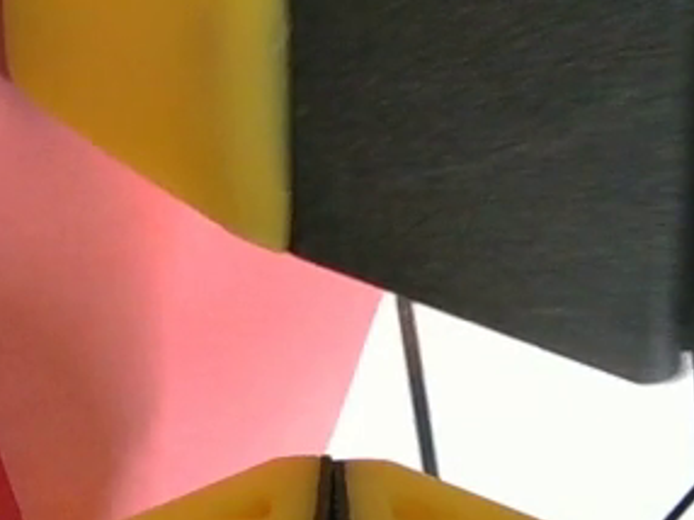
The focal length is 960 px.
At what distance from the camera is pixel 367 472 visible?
0.287 feet

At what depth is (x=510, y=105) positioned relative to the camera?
0.241ft

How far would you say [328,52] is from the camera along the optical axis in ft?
0.24

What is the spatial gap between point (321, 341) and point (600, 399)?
85mm

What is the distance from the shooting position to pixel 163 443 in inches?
4.87

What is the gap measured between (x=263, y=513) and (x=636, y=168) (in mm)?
42

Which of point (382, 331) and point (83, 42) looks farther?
point (382, 331)

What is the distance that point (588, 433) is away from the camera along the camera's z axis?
20.2cm

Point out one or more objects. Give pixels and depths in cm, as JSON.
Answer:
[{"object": "folded paper", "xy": [71, 295], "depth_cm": 11.2}]

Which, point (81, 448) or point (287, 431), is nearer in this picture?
point (81, 448)

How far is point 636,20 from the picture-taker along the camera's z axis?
7.2 centimetres

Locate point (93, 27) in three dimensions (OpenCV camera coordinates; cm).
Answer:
(-2.3, -2.1, 8.4)

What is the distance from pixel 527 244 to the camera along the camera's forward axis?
77 mm

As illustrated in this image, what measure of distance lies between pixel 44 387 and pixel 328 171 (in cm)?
5.3

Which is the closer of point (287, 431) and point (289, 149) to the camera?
point (289, 149)

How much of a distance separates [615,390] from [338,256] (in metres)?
0.14

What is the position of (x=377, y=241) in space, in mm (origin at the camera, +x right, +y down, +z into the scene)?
(2, -2, 77)

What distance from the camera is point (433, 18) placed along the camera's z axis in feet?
0.23
